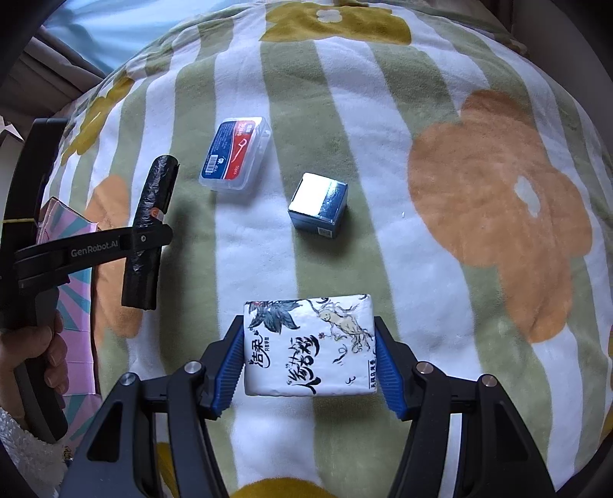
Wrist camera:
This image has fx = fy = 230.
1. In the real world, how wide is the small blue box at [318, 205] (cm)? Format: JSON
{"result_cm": 4.1}
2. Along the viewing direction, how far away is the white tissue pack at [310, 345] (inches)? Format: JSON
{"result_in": 3.9}
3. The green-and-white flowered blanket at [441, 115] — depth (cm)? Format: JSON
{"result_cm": 18.8}
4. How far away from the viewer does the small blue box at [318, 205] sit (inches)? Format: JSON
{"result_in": 6.8}
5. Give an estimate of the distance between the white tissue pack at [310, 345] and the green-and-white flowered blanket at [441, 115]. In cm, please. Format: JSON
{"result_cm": 26.0}
